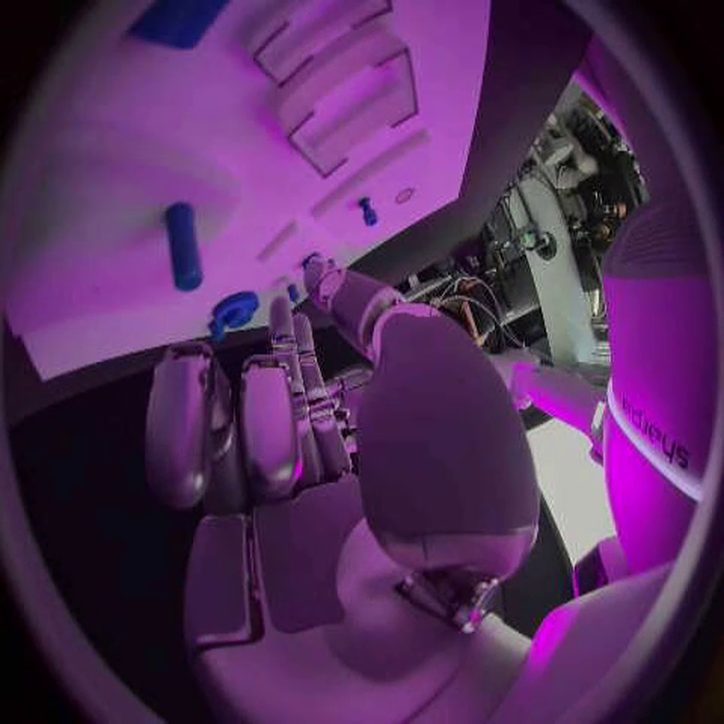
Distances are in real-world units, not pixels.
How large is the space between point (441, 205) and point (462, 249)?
39.7 centimetres

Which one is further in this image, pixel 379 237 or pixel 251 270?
pixel 379 237

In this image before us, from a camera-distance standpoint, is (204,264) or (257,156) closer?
(257,156)

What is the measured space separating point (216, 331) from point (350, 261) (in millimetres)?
214

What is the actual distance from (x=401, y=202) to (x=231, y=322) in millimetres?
236

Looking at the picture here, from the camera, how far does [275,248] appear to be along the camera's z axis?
0.177 metres

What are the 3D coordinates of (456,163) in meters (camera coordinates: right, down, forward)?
(0.108, -0.173, 0.168)

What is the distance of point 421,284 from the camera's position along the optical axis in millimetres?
1574

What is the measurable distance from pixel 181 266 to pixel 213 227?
58 mm

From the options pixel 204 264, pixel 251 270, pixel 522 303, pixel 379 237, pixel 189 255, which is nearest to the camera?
pixel 189 255

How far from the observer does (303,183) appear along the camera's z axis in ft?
0.411

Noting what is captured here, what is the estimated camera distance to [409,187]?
0.583 feet

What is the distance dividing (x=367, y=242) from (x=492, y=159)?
196 mm

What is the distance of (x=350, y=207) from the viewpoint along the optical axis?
0.171 metres

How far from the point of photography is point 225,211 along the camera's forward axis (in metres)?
0.107

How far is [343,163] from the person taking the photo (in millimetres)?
103

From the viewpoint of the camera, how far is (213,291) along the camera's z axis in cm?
17.7

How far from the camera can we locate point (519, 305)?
1.183 m

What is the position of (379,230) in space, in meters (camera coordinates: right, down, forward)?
(0.028, -0.136, 0.244)

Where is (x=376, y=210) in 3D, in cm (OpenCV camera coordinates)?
(1.9, -12.7, 19.3)

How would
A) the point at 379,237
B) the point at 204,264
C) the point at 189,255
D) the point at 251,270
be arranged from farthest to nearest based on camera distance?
the point at 379,237, the point at 251,270, the point at 204,264, the point at 189,255

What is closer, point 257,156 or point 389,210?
point 257,156
